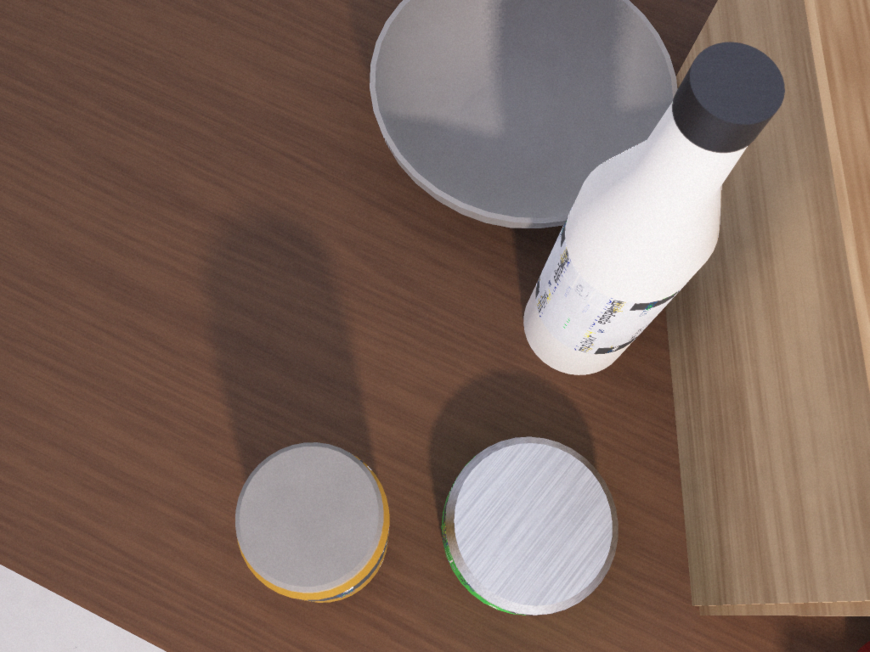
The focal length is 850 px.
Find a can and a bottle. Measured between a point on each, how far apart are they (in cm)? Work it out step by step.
Can: at (529, 526), depth: about 40.9 cm
Bottle: at (650, 214), depth: about 31.5 cm
Offset across the image: about 14.2 cm
Depth offset = 40.9 - 31.5 = 9.4 cm
Distance = sqrt(offset across the image^2 + depth offset^2) = sqrt(14.2^2 + 9.4^2) = 17.0 cm
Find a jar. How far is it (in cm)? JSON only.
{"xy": [313, 522], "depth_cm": 33.7}
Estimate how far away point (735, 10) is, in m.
0.40
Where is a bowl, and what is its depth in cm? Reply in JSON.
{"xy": [516, 99], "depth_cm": 52.2}
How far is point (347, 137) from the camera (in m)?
0.51
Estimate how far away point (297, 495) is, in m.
0.34
